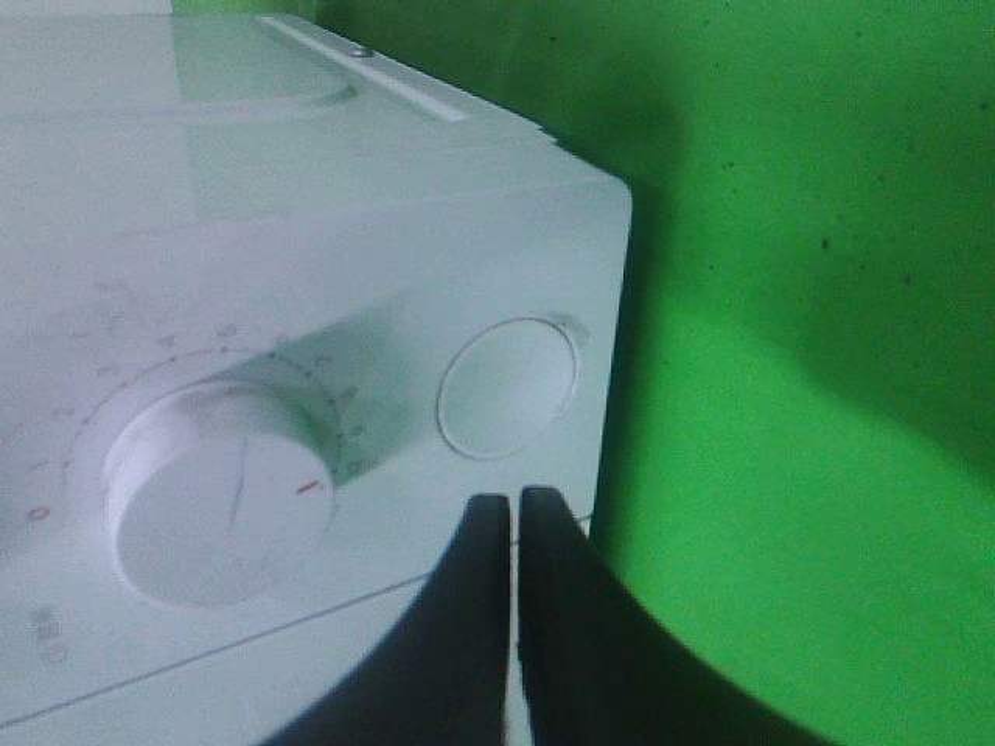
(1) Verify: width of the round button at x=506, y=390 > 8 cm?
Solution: no
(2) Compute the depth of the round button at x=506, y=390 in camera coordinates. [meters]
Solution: 0.166
